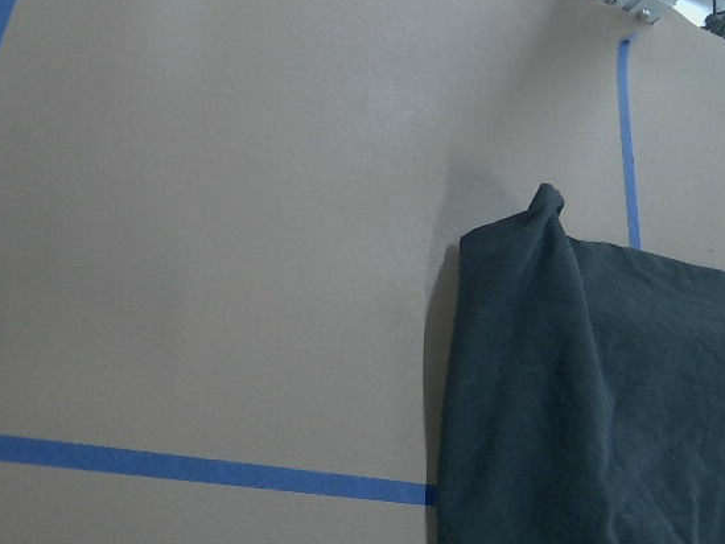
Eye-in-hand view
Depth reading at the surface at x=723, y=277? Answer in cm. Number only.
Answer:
43.9
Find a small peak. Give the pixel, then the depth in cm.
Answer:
x=547, y=201, 34.3cm
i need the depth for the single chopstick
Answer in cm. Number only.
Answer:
not found
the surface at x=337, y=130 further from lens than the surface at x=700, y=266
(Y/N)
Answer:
N
